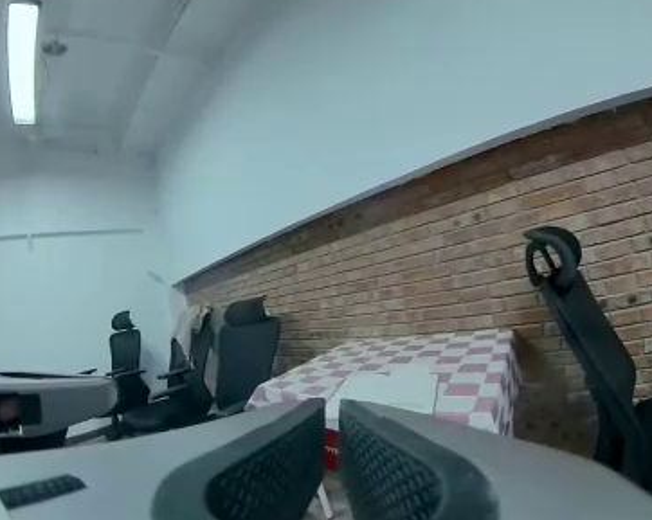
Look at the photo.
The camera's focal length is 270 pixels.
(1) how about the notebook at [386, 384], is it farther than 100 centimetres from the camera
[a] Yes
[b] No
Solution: [b]
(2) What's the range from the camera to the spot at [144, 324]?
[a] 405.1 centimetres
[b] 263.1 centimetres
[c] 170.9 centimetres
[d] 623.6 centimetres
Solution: [b]
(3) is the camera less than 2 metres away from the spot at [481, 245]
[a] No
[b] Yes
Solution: [b]
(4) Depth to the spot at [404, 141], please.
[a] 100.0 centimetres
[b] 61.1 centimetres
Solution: [a]
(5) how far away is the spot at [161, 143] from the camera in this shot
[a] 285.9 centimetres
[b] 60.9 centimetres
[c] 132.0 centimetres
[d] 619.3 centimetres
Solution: [a]
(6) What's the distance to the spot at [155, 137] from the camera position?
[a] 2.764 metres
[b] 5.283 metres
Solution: [a]
